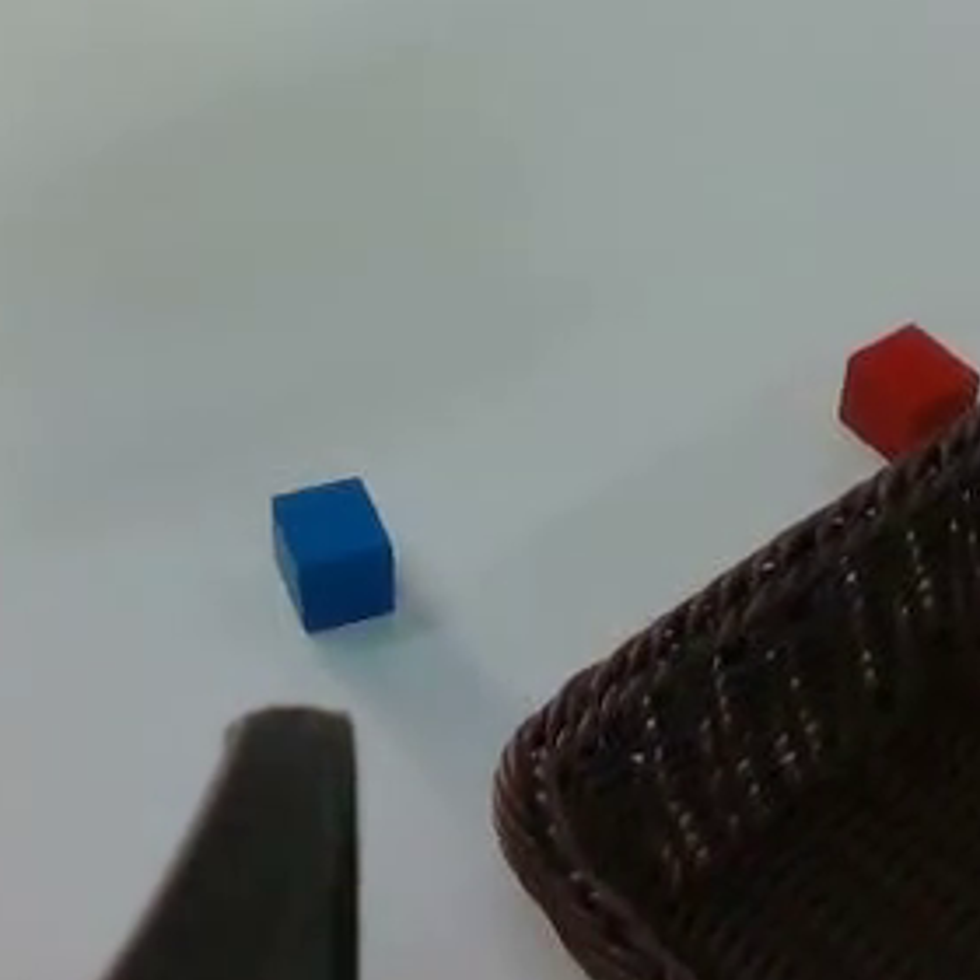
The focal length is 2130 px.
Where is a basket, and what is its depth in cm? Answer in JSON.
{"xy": [866, 806], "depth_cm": 54.6}
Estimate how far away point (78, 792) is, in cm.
56.4
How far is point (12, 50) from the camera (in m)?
0.825
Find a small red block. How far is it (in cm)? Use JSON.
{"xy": [908, 393], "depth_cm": 64.1}
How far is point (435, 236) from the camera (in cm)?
74.1
